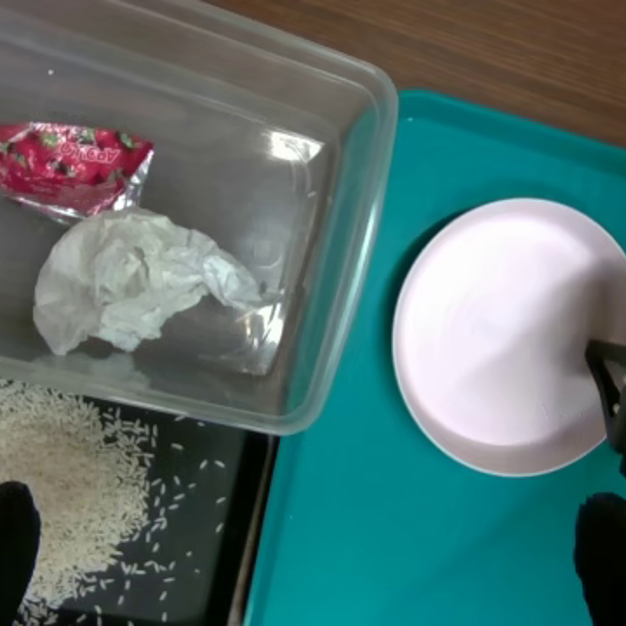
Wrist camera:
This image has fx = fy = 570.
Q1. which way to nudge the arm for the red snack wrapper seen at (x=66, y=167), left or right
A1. The answer is left.

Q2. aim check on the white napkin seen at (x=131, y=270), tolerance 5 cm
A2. No.

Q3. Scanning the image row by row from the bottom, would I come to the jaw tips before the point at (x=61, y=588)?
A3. No.

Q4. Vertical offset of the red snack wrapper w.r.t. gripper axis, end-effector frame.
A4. Just 0.5 cm up.

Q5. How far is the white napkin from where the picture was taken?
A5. Looks like 32.4 cm.

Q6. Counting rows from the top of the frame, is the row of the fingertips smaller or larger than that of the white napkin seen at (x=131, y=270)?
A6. The row number is larger for the fingertips.

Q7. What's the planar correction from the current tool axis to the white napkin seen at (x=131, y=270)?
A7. Move 10.3 cm left and 4.8 cm down.

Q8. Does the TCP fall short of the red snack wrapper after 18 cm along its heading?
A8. Yes.

